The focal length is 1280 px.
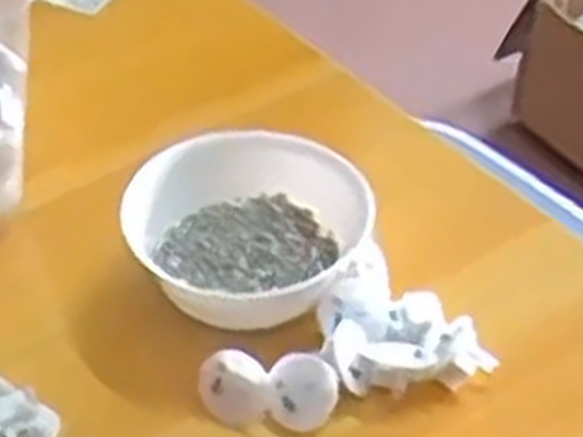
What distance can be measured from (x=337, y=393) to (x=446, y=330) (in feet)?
0.206

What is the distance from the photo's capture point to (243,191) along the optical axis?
65.3cm

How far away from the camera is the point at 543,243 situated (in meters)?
0.670

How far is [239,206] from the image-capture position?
650 mm

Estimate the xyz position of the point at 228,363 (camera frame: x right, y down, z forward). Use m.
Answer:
(-0.028, 0.064, 0.564)

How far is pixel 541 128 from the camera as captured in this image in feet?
4.690

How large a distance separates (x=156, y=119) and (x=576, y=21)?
78.1 cm

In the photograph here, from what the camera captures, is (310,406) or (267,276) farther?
(267,276)

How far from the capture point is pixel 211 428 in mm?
566

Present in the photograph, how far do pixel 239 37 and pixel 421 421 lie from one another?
277mm

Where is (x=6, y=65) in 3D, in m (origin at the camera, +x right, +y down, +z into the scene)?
(-0.134, -0.072, 0.598)

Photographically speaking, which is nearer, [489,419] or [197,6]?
[489,419]

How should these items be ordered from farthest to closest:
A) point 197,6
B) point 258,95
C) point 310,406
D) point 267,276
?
point 197,6
point 258,95
point 267,276
point 310,406

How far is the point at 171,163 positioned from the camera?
63.7 centimetres

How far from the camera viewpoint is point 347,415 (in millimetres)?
573

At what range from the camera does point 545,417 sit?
0.584 meters

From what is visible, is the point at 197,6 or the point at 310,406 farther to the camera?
the point at 197,6

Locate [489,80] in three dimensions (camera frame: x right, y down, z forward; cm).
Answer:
(22.6, -15.7, 152.2)

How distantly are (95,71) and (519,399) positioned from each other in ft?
1.072

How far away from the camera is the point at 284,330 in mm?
604

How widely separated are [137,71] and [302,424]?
0.279 metres

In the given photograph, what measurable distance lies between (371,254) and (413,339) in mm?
48

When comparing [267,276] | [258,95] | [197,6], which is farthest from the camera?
[197,6]
